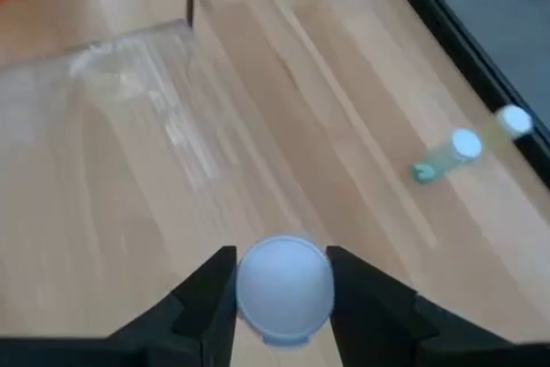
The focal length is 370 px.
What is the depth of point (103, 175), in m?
0.259
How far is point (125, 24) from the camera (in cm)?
36.0
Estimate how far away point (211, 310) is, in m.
0.070
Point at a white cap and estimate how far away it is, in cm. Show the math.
Position in the image: (284, 278)
Opposite edges: (285, 235), (285, 345)
Size in pixels = 345 - 235 = 110 px
True size ≈ 2.8 cm
Distance = focal length * true size / size in pixels = 370 * 2.8 / 110 = 9.4 cm
